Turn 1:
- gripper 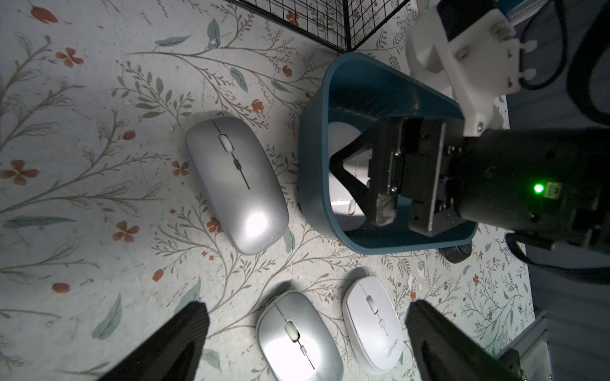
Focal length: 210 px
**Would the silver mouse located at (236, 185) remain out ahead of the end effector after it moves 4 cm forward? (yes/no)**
yes

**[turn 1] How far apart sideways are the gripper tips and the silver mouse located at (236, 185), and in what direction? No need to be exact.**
left: 5 cm

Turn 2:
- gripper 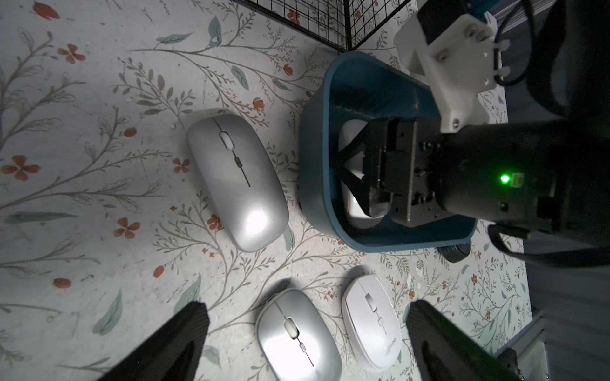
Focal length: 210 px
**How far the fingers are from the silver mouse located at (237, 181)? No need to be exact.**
11 cm

